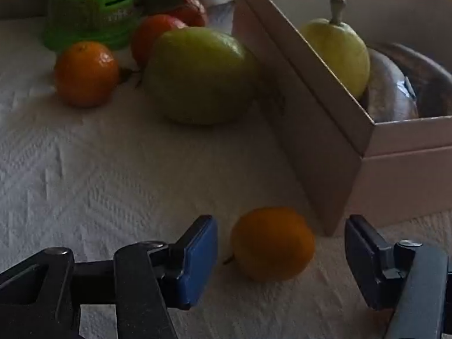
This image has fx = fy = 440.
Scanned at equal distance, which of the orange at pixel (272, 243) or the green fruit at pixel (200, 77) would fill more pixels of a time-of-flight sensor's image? the green fruit
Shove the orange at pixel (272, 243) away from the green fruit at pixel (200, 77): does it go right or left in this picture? right
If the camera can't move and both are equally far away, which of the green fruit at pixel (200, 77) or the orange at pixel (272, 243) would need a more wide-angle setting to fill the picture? the green fruit
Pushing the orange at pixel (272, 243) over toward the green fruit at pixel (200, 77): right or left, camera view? left
